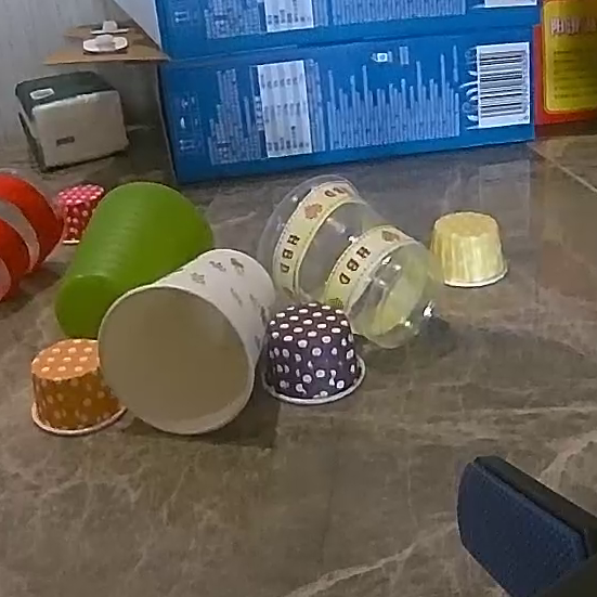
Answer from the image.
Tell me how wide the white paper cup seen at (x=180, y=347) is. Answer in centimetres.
roughly 8.1 cm
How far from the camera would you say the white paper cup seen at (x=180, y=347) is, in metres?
I'd estimate 0.341 m.
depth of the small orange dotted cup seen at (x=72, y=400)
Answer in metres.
I'd say 0.364 m.
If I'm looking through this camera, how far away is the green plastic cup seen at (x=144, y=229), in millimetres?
I'd say 426 mm.
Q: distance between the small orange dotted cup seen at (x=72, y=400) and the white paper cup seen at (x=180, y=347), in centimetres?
Estimated: 6.1 cm.
